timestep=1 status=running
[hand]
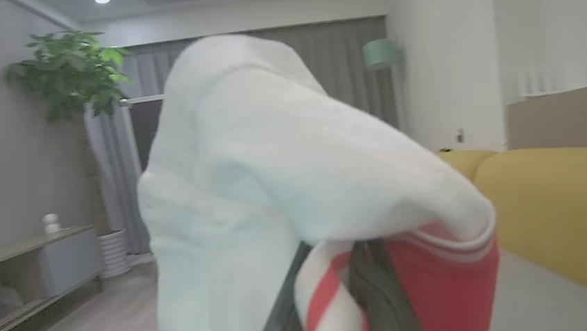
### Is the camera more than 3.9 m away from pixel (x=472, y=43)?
no

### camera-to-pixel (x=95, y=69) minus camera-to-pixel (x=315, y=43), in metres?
-0.75 m

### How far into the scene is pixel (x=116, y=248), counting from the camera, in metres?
2.80 m

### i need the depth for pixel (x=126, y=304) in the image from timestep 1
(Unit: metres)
2.18 m

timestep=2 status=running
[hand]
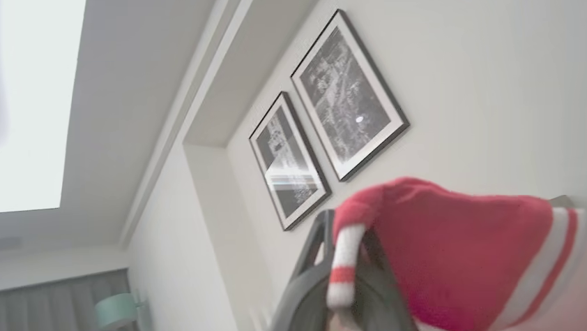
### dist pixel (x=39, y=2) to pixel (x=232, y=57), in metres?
0.81 m

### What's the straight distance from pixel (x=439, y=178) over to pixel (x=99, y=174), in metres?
2.35 m

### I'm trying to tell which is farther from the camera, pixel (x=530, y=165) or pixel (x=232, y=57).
pixel (x=232, y=57)

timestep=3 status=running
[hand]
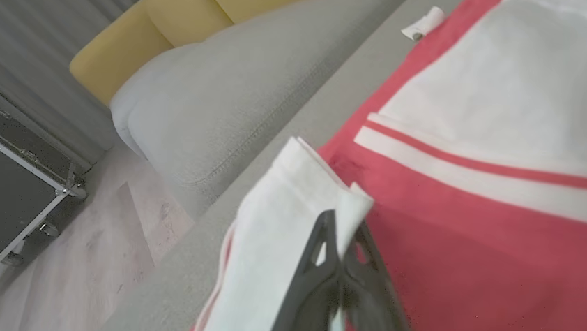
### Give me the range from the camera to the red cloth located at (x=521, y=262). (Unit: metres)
0.09 m

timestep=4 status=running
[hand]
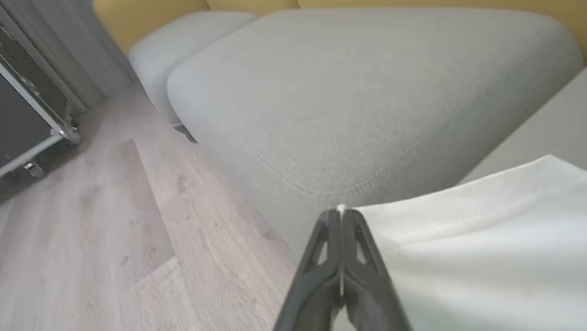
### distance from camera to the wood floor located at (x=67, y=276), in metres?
1.17 m

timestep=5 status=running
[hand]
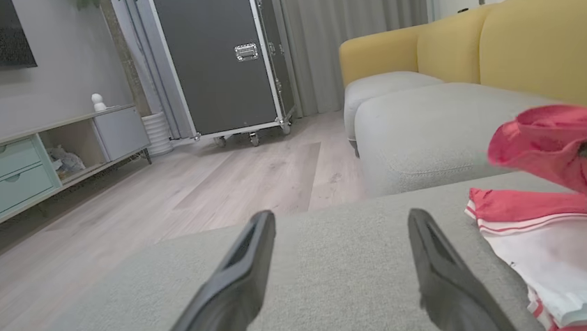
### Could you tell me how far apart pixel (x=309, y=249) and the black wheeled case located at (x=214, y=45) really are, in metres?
2.45 m

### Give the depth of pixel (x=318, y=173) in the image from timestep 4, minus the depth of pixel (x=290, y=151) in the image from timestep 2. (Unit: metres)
-1.30 m

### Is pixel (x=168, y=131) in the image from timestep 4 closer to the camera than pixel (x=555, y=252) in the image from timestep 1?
no

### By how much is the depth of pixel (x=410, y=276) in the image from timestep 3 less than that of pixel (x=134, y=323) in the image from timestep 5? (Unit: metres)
0.22 m

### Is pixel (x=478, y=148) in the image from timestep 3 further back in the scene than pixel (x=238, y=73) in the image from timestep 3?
no

